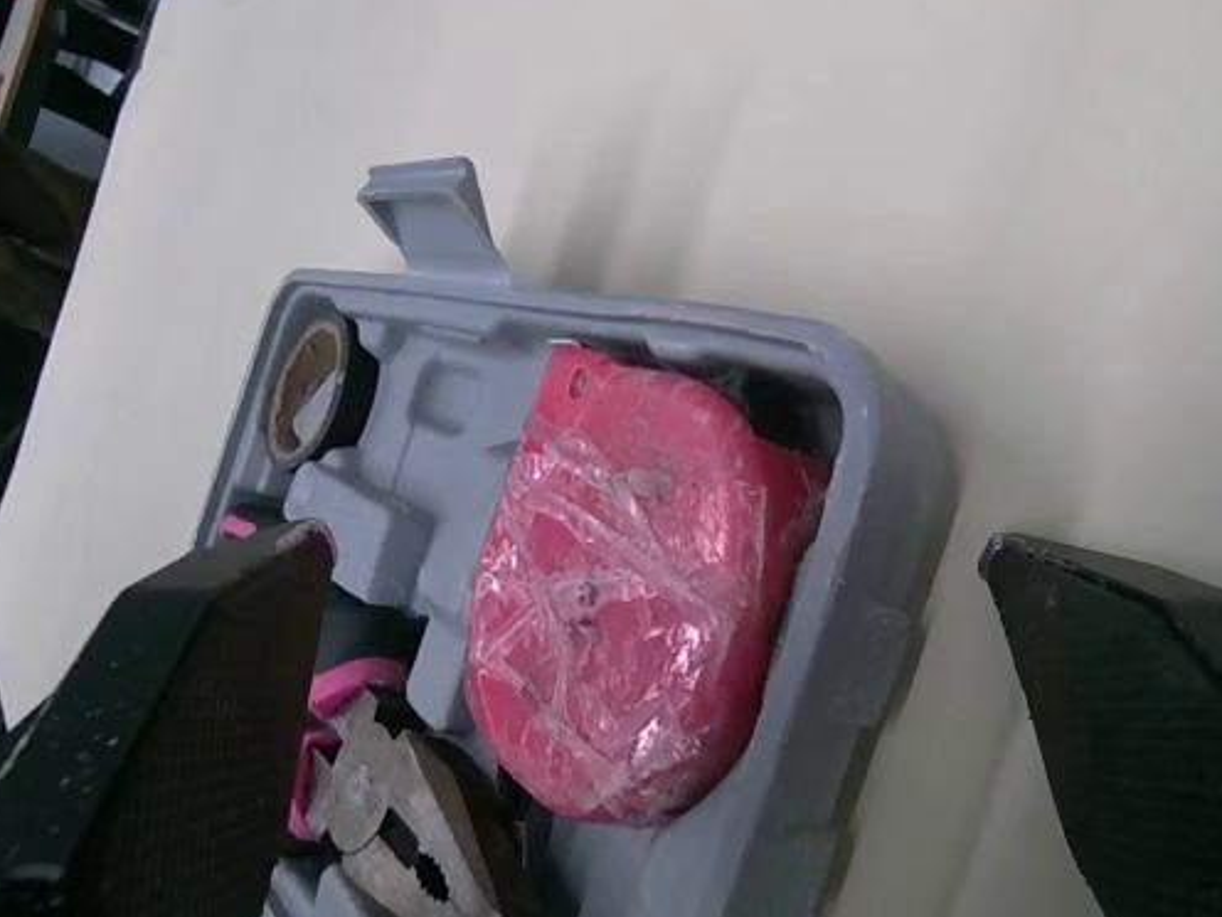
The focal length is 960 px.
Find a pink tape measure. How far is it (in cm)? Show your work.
Location: (617, 568)
Edge pixels: (562, 816), (697, 381)
Size in pixels = sqrt((697 - 562)**2 + (816 - 381)**2) = 455 px
Real size ~ 5.8 cm
Depth = focal length * real size / size in pixels = 960 * 5.8 / 455 = 12.2 cm
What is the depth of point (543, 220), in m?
0.208
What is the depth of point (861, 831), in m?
0.114
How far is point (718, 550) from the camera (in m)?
0.110
